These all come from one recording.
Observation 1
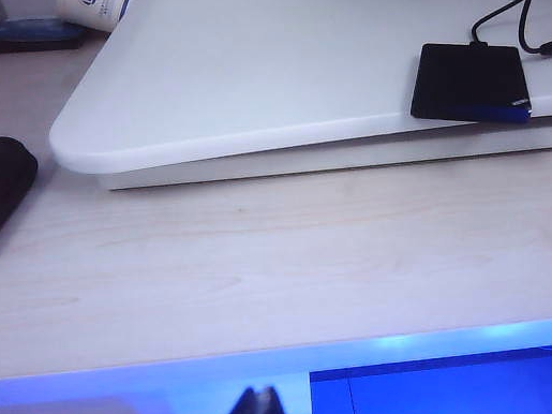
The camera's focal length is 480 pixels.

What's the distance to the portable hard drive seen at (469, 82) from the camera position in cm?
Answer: 34.8
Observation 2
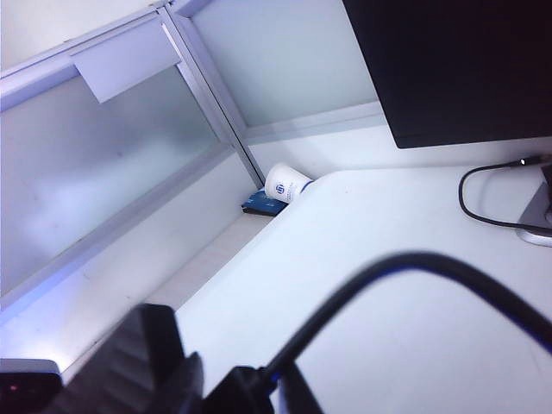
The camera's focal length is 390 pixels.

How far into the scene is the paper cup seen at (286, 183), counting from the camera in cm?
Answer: 71.6
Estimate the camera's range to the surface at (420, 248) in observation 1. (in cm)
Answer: 31.6
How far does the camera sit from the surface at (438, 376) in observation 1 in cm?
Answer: 105.4
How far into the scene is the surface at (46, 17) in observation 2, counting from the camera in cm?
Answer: 70.4
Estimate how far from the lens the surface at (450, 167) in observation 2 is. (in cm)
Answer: 52.6
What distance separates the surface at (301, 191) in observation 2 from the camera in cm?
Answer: 69.9
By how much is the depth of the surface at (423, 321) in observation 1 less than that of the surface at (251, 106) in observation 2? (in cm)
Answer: 49.6
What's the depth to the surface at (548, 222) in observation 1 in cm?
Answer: 32.6
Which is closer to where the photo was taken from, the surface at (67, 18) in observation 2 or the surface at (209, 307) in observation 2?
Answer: surface at (209, 307) in observation 2
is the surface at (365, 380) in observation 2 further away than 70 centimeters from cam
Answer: no
